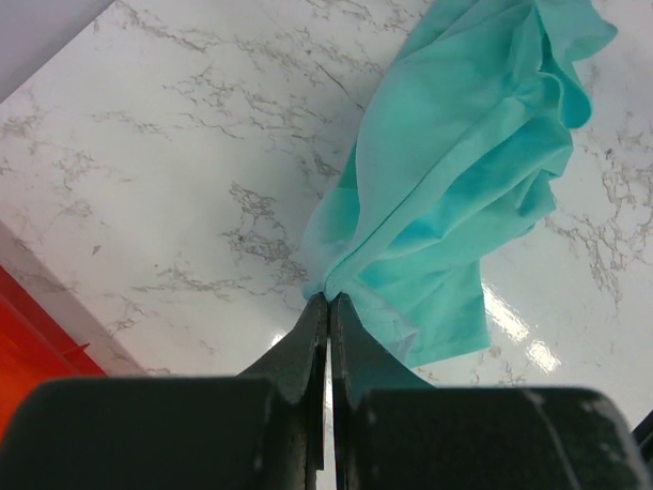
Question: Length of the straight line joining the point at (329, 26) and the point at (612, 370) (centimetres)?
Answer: Just about 47.3 centimetres.

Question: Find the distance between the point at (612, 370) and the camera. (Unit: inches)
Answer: Approximately 17.2 inches.

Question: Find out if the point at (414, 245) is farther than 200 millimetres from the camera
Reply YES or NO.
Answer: YES

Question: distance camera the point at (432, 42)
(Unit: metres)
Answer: Roughly 0.423 metres.

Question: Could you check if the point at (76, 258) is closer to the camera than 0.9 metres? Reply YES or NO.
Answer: YES

